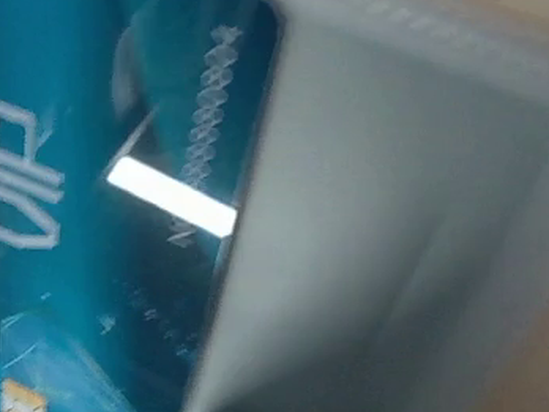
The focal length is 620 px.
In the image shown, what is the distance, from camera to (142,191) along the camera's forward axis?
7.4 centimetres

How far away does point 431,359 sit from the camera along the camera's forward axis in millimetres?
74

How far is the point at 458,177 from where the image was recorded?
65mm

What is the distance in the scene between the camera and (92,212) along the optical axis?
0.078 meters

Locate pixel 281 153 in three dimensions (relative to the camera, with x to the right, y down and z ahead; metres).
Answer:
(0.001, -0.006, 0.068)

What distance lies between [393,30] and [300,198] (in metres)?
0.020

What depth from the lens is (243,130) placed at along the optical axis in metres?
0.068

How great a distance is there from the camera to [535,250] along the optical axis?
2.60 inches

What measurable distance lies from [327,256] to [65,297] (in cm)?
3.9

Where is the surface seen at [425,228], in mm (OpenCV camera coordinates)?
(16, 2, 67)

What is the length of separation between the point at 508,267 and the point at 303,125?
0.026 m

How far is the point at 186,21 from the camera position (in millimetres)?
65

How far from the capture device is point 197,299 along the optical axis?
3.11 inches

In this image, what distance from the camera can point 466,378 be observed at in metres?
0.074

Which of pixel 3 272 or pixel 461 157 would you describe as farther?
pixel 3 272

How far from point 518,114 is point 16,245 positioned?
66 millimetres

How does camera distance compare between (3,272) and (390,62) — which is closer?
(390,62)

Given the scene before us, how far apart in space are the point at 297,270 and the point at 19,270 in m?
0.042

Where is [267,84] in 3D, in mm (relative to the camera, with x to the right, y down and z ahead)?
(-1, -12, 66)

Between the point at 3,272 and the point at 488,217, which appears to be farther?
the point at 3,272
